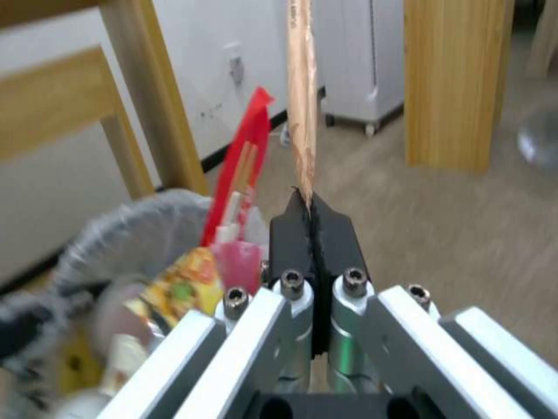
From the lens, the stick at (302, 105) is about 0.127 metres away.
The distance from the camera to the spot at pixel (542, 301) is 0.520 metres.
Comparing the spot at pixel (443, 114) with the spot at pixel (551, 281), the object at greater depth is the spot at pixel (443, 114).
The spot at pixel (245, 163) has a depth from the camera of 0.233 metres.
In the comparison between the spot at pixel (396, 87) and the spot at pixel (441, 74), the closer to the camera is the spot at pixel (441, 74).
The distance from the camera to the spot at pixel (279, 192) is 1.055 metres.
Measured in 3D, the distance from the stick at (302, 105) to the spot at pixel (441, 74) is 0.857 metres.
